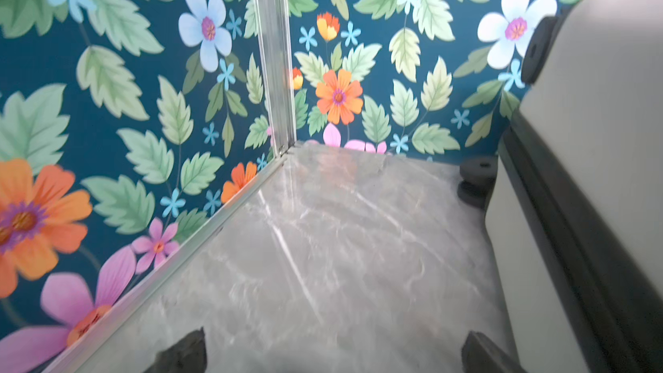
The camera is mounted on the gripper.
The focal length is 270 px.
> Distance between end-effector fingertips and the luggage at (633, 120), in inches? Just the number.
6.3
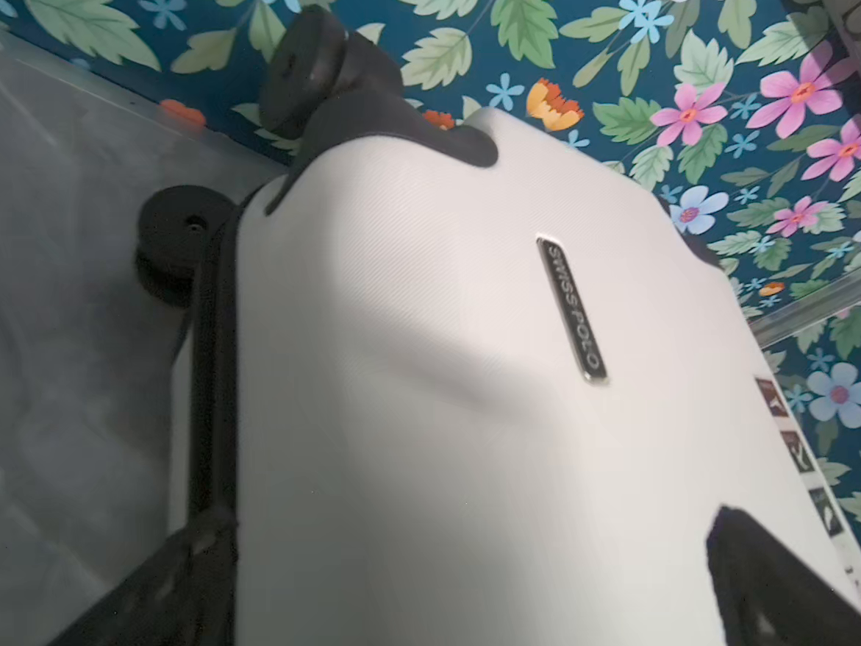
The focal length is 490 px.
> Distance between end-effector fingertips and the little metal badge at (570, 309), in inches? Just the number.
4.5
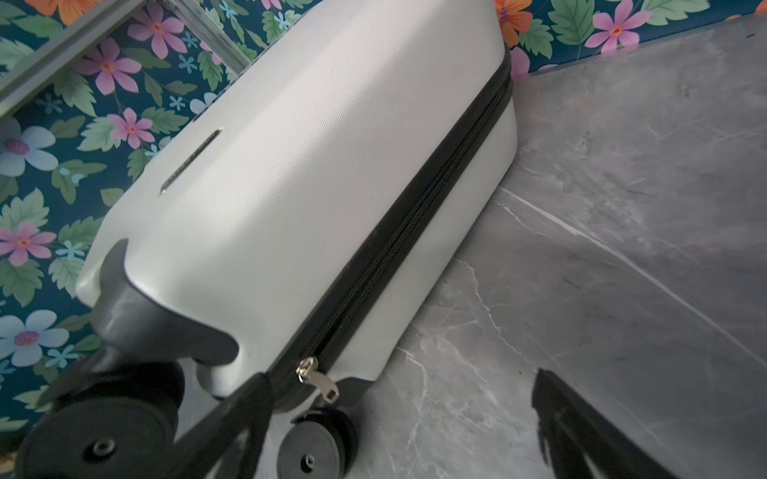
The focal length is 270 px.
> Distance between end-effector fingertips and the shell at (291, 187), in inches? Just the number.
4.2
